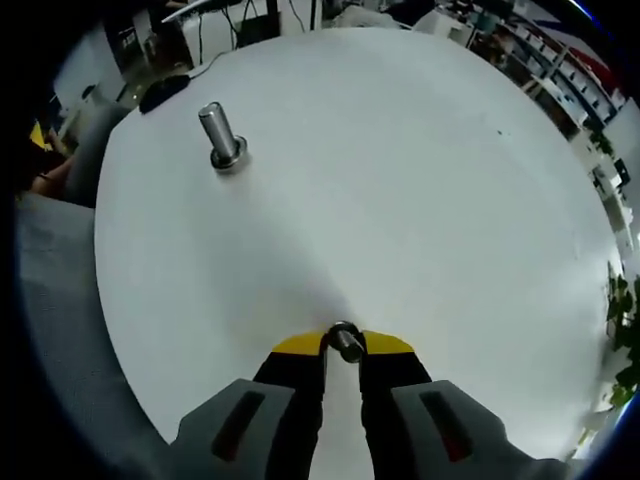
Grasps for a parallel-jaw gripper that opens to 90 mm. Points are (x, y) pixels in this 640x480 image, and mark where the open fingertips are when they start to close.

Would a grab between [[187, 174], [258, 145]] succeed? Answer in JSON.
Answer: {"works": false, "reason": "misses"}

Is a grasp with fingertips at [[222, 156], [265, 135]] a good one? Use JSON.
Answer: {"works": false, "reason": "misses"}

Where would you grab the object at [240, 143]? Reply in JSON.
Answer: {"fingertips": [[189, 148], [254, 123]]}

